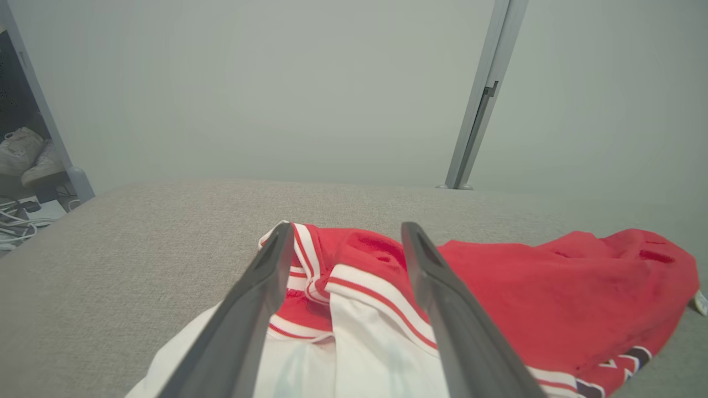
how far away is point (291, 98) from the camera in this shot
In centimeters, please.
60.7 centimeters.

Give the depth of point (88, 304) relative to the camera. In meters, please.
0.198 meters.

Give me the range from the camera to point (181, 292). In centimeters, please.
21.1 centimeters.

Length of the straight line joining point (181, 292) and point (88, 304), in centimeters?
6.9 centimeters.

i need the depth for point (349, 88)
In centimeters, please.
60.2 centimeters.

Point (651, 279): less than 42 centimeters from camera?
Yes.

